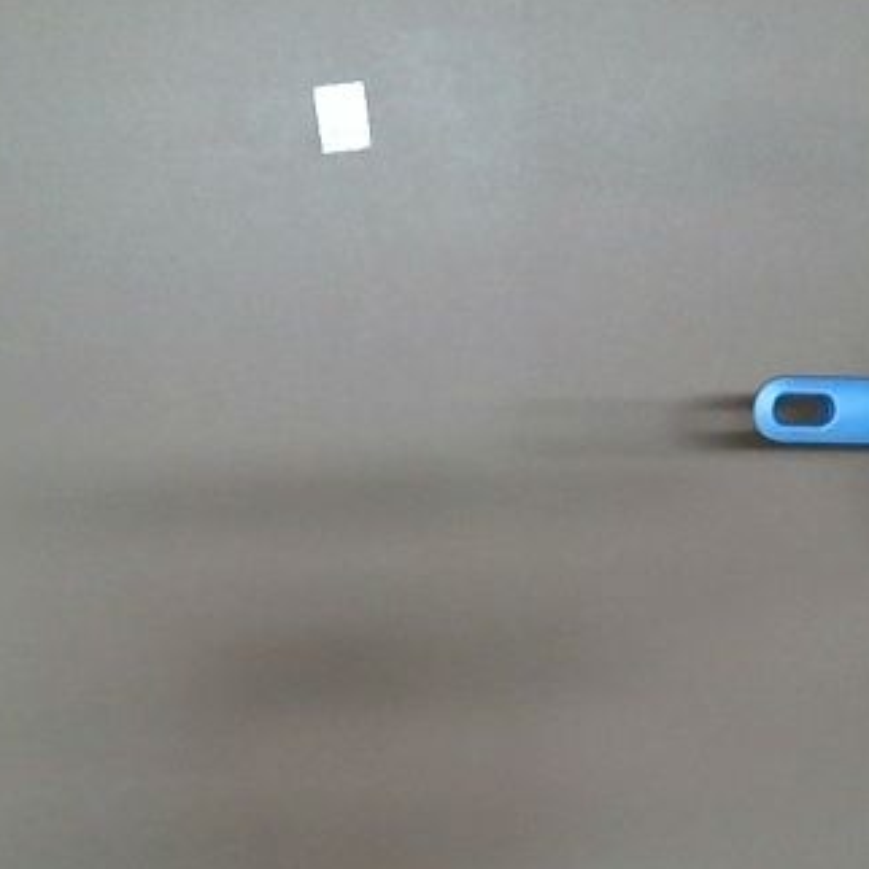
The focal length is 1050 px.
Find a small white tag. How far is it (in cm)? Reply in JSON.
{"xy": [346, 120], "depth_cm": 51.6}
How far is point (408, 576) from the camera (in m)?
0.580
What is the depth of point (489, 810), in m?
0.621
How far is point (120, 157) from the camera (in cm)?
51.5
